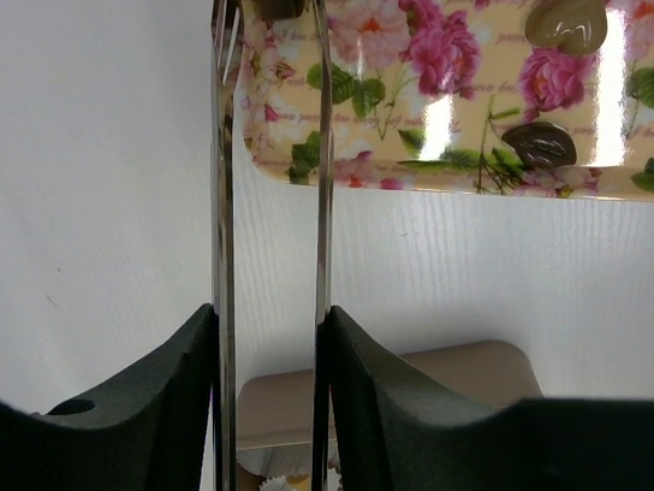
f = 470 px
the floral tray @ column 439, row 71 L/R of the fingertips:
right
the dark brown chocolate @ column 542, row 146 L/R of the fingertips:
right
the tan heart-shaped chocolate @ column 566, row 23 L/R of the fingertips:
right
